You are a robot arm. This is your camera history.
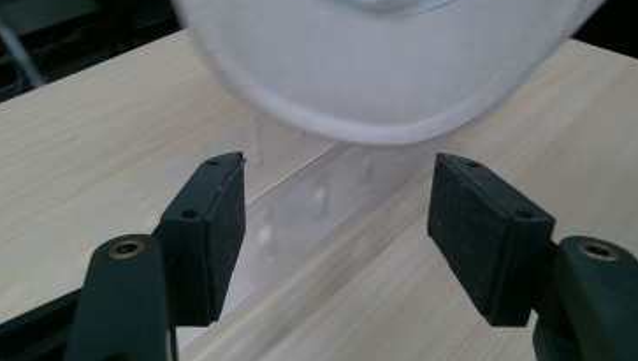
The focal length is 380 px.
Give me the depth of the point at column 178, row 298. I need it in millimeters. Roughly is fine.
Maybe 81 mm.
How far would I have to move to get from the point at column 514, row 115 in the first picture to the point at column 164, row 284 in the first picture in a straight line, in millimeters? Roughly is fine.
Straight line: 348 mm.
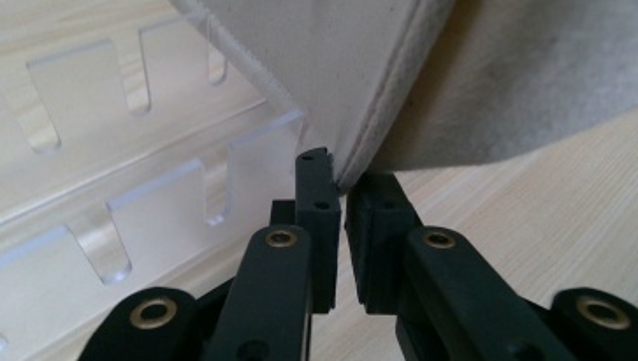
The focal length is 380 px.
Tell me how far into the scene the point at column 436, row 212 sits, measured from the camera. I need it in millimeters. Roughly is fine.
It's about 201 mm away.
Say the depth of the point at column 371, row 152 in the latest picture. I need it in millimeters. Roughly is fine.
Roughly 97 mm from the viewpoint.
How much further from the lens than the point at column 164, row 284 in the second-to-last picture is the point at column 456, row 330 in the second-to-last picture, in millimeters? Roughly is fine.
Roughly 150 mm.
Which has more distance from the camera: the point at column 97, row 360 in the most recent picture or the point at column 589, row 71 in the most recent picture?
It's the point at column 589, row 71 in the most recent picture.
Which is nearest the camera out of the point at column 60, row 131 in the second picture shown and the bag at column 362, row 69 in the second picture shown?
Looks like the bag at column 362, row 69 in the second picture shown.
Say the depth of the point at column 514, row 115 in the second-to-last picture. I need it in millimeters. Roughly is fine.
340 mm or so.
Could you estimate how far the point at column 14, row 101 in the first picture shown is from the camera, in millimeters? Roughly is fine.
Roughly 379 mm.
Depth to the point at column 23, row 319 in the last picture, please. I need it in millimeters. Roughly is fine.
Depth: 113 mm.
